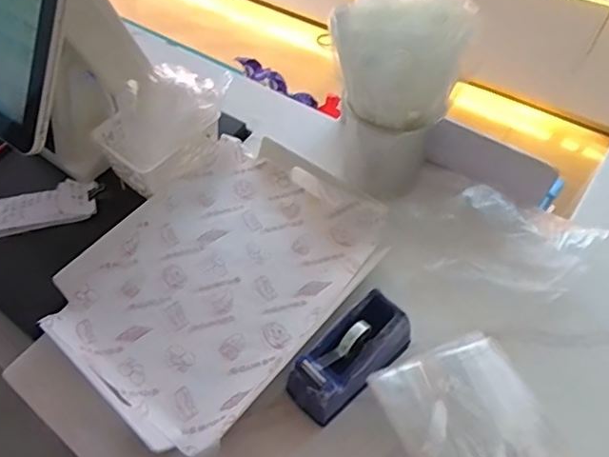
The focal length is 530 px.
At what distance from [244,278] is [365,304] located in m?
0.169

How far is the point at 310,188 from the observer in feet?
2.356

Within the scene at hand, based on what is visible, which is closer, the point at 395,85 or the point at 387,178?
the point at 395,85

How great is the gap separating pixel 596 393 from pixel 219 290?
0.413 metres

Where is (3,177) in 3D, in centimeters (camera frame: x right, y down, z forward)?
(-43.9, -7.4, 71.6)

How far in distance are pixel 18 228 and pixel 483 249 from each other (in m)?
0.587

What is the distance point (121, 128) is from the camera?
0.691 meters

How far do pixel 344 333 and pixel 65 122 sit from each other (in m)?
0.480

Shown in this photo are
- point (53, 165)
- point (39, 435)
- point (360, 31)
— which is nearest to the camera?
point (360, 31)

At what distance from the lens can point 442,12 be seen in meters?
0.538

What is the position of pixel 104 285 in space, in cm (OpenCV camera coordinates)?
(-25.0, 7.1, 63.2)

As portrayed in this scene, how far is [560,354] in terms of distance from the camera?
24.15 inches

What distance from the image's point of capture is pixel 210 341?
0.602m

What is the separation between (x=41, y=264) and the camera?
0.695m

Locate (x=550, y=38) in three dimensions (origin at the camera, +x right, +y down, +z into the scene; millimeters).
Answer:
(795, -629, 1890)

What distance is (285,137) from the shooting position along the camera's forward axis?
827 millimetres

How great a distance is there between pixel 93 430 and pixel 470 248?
467mm

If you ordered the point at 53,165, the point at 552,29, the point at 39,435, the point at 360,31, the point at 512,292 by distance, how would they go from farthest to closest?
the point at 552,29, the point at 39,435, the point at 53,165, the point at 512,292, the point at 360,31

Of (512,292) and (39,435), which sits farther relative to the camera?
(39,435)

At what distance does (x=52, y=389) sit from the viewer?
55.4 centimetres

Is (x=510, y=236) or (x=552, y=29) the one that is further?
(x=552, y=29)

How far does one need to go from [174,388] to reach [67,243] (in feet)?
0.873

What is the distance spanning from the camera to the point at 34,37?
1.493ft
